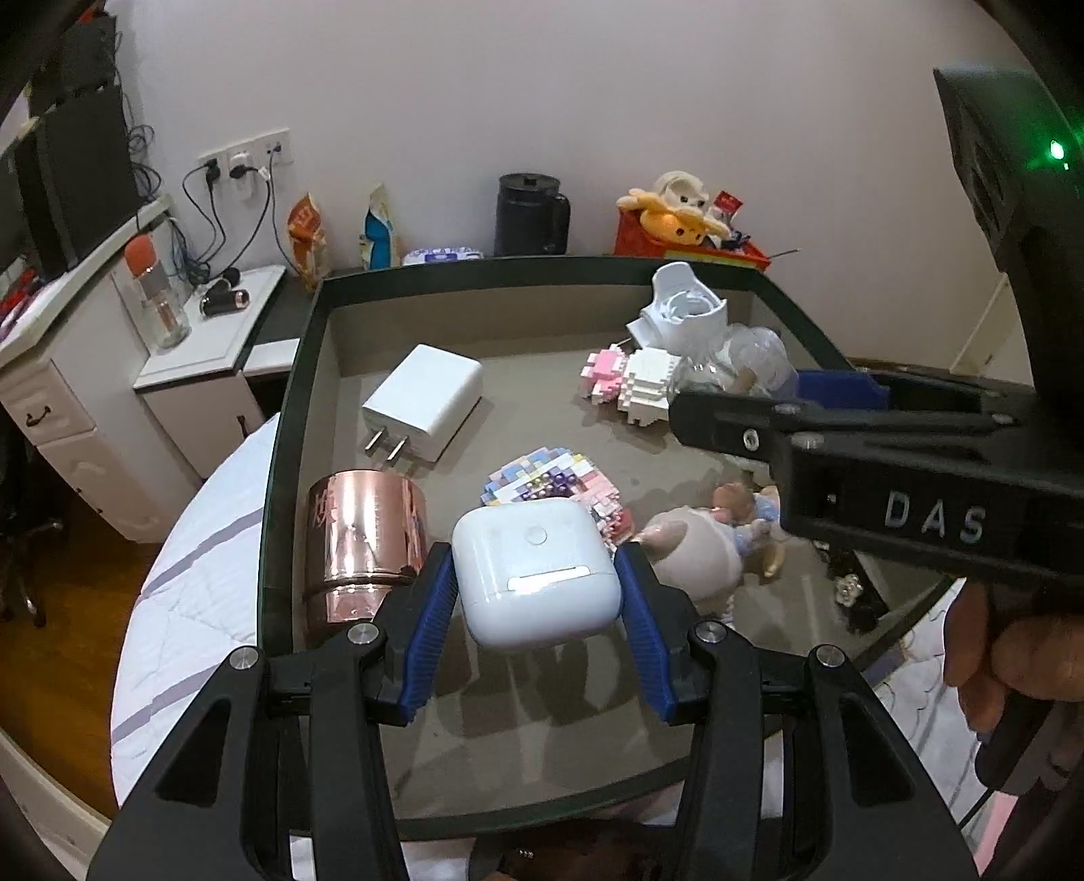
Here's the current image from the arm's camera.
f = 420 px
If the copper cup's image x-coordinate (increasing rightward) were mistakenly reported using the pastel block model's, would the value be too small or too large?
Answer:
too large
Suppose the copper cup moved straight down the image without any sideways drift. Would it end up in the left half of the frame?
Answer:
yes
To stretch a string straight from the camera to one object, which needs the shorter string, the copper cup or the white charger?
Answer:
the copper cup
